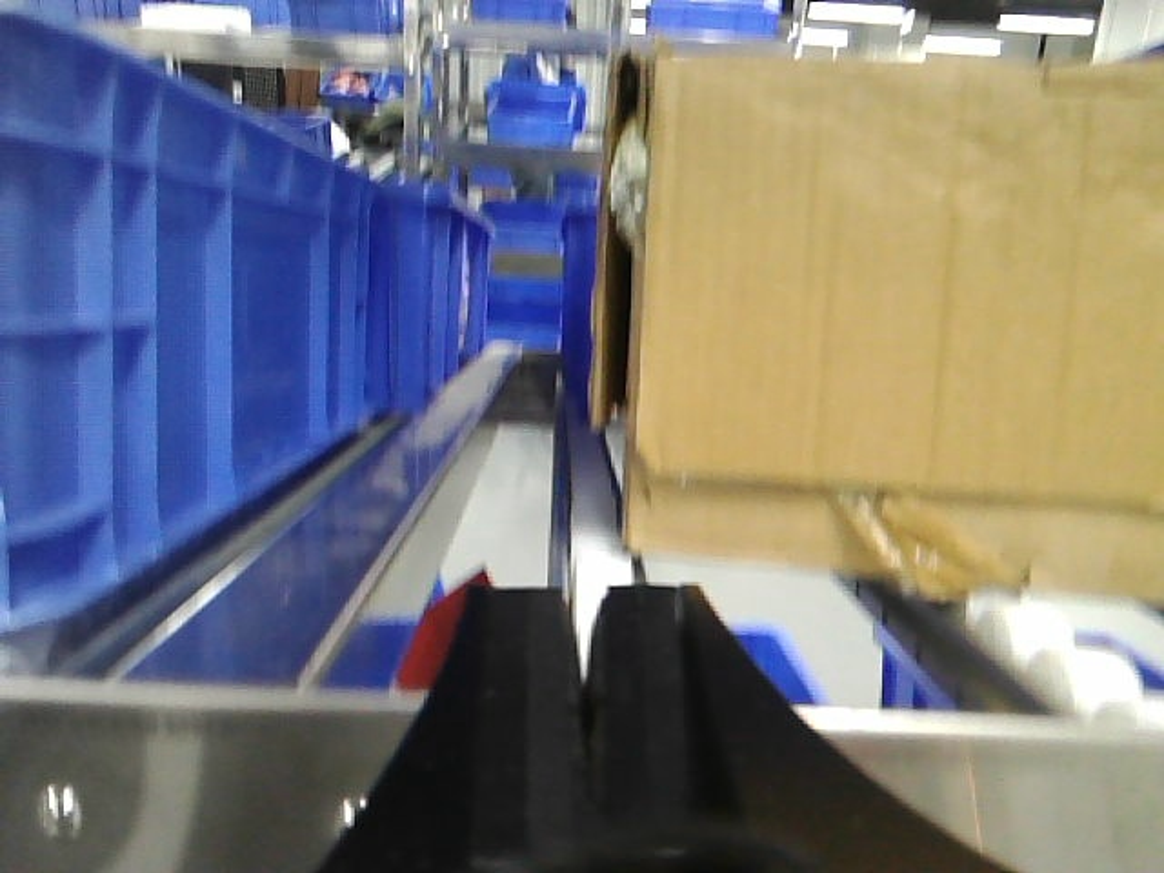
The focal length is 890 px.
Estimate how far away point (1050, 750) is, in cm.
20.4
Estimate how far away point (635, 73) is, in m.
0.333
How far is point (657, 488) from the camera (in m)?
0.344
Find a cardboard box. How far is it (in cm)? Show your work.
Position in the image: (892, 286)
Opposite edges: (875, 567), (891, 64)
Span in pixels = sqrt((891 - 875)^2 + (567 - 64)^2) = 503 px
Actual span ≈ 18.2 cm
Distance = focal length * actual span / span in pixels = 890 * 18.2 / 503 = 32.2 cm
